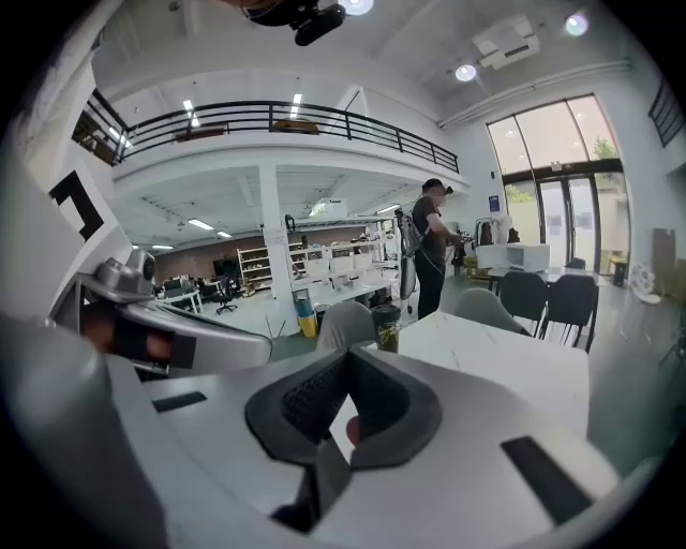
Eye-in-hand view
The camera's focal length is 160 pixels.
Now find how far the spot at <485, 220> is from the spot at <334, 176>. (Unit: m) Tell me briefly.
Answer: About 3.94 m, straight-line.
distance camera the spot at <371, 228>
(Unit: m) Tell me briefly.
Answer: Approximately 3.47 m.
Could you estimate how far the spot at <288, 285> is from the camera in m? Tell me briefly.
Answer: That's 2.19 m.
